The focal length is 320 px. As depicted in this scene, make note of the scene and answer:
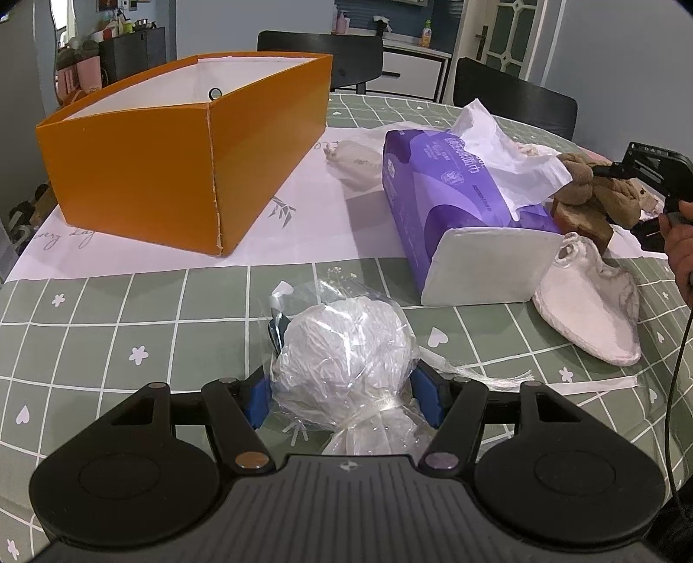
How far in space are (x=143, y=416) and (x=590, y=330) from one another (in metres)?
0.30

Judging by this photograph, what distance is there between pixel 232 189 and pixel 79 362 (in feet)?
0.54

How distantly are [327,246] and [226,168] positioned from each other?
0.10 meters

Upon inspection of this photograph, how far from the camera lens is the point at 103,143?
166 mm

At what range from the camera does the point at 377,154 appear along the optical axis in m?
0.38

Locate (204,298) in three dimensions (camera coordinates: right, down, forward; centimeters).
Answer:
(-10.0, 0.6, 20.6)

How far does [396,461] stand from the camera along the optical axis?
6.1cm

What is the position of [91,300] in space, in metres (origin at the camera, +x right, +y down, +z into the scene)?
(-0.196, 0.009, 0.188)

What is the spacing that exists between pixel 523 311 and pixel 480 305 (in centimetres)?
4.0

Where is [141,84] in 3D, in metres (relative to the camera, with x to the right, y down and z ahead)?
(-0.249, -0.244, 0.268)

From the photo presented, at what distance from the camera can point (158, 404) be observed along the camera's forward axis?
7.3 centimetres

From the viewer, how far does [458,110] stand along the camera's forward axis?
62.2 centimetres

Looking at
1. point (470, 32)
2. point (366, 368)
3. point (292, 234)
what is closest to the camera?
point (366, 368)

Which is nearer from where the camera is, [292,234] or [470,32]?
[292,234]

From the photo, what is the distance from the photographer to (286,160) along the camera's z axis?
11.92 inches

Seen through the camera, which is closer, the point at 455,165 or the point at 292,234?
the point at 455,165

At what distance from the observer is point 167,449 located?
58 millimetres

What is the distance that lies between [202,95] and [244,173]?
12.24 inches

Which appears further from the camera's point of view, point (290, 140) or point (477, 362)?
point (290, 140)

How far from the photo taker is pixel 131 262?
21.9 cm

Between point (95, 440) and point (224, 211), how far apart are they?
0.18 metres

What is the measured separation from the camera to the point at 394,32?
1858 millimetres

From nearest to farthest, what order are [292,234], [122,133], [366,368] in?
1. [366,368]
2. [122,133]
3. [292,234]
